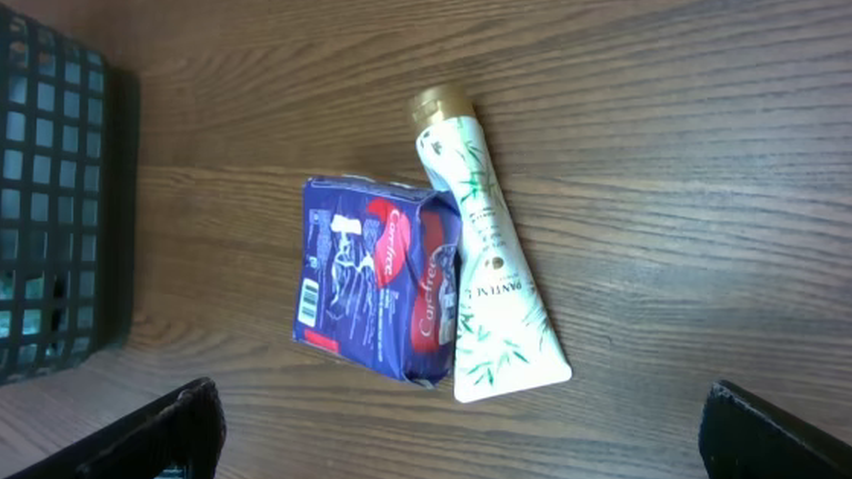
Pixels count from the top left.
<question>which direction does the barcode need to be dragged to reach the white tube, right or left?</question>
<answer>right</answer>
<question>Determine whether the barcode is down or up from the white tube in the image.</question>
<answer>up</answer>
